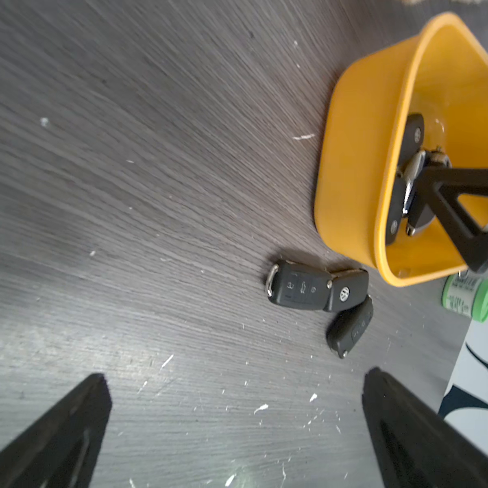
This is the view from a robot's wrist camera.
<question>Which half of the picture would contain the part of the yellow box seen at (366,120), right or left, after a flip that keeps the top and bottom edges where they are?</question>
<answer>left</answer>
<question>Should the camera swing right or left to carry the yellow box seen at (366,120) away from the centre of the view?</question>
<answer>left</answer>
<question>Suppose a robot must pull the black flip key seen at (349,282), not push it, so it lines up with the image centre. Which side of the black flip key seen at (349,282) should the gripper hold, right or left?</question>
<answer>left</answer>
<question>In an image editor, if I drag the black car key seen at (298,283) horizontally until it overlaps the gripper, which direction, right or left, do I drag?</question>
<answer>left</answer>
